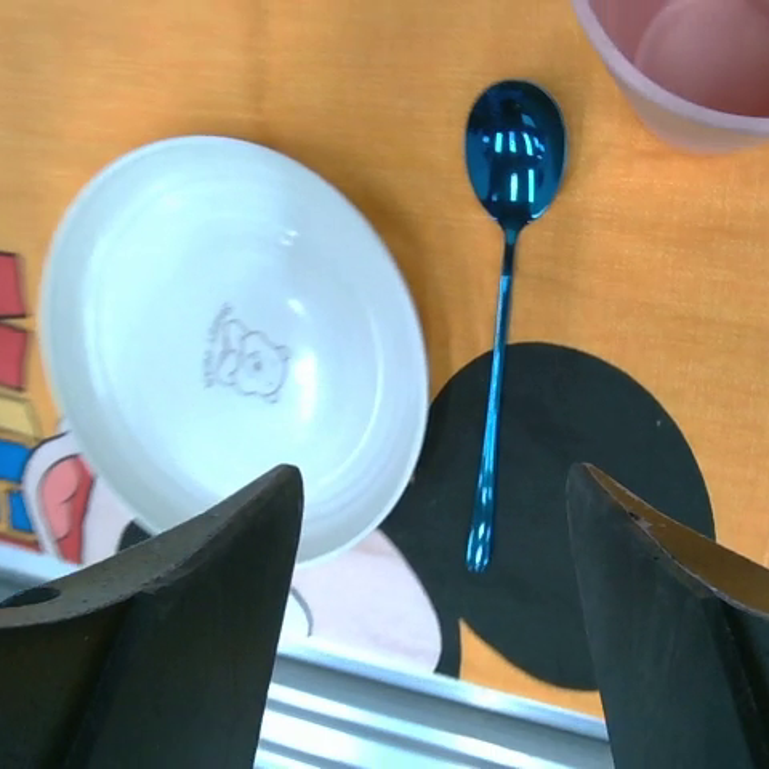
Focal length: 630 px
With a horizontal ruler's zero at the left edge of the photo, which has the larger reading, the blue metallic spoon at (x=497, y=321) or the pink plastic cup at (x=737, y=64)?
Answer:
The pink plastic cup
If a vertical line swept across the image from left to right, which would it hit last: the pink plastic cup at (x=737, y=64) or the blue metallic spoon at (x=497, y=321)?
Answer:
The pink plastic cup
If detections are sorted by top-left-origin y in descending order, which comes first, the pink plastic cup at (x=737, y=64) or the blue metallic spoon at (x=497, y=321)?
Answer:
The blue metallic spoon
